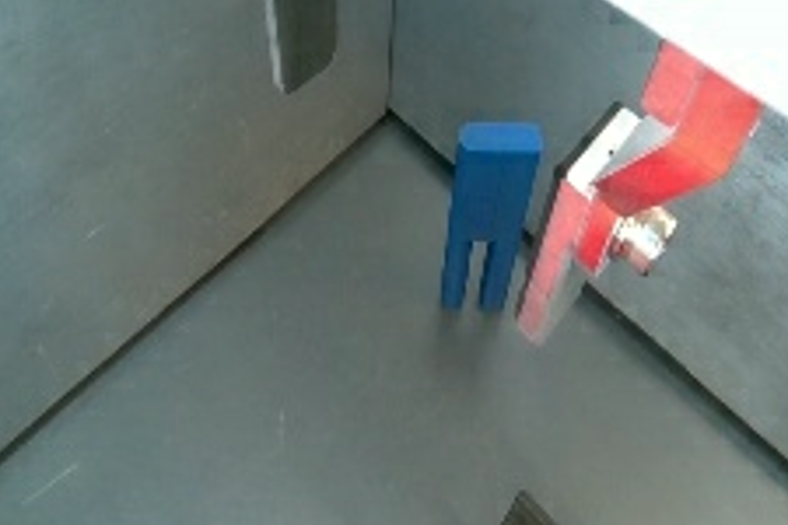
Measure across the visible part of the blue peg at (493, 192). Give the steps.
Actual size ≈ 10.0 cm
Edges: (480, 307), (502, 123)
Size in the image = √((502 - 480)² + (307 - 123)²) = 185 px
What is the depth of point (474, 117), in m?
0.374
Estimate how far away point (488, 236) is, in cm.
29.6
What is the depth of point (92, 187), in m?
0.309
